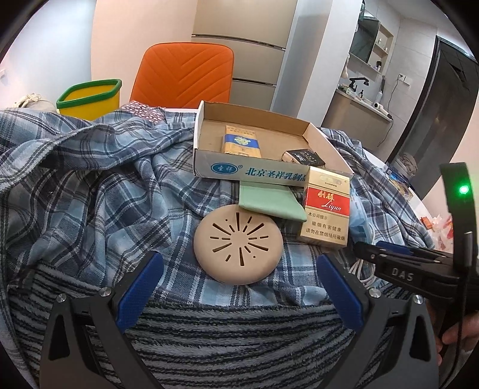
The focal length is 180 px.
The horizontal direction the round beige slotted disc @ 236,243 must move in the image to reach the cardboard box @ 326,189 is right.
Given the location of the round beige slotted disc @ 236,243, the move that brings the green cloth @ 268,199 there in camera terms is 3.3 cm left, 3.9 cm down and 3.1 cm back.
